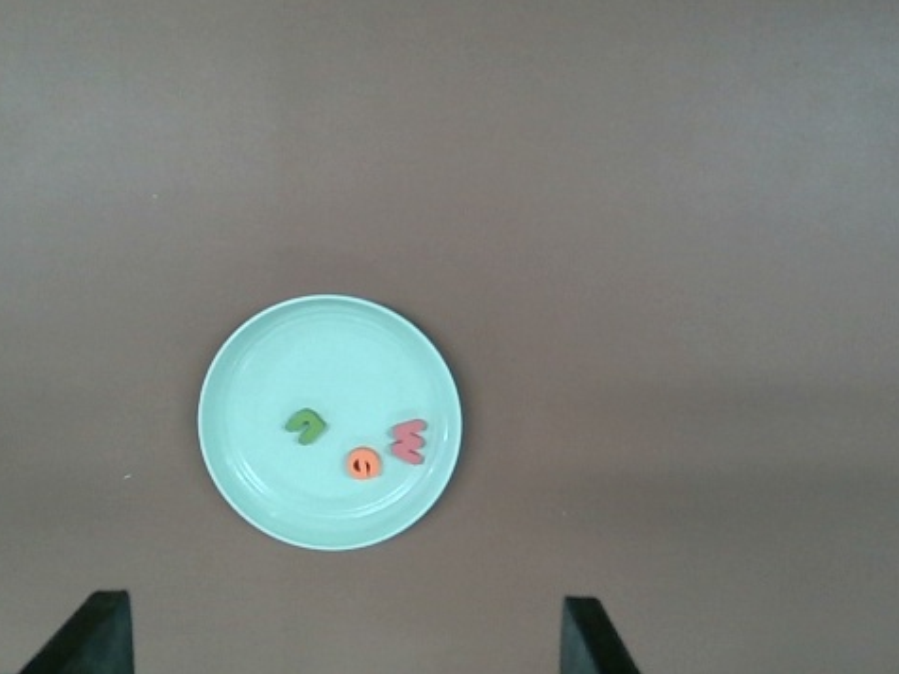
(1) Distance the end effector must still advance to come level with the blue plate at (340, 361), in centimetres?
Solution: 39.9 centimetres
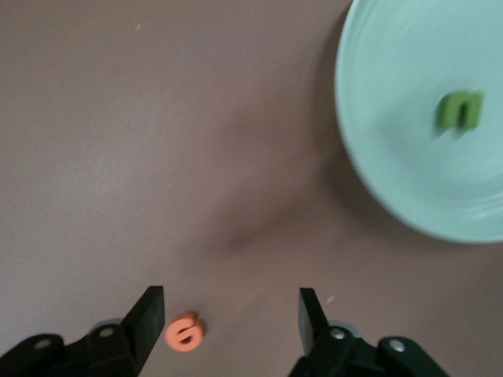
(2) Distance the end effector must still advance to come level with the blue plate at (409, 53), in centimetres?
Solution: 4.0 centimetres
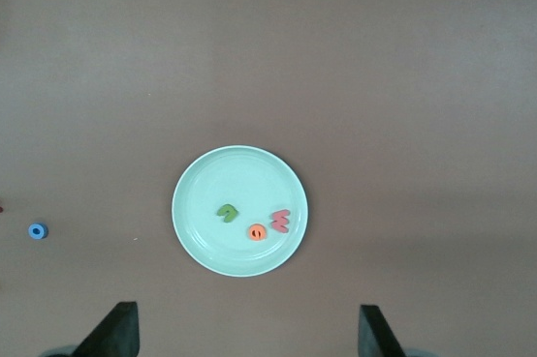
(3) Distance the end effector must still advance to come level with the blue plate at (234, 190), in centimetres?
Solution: 39.9 centimetres
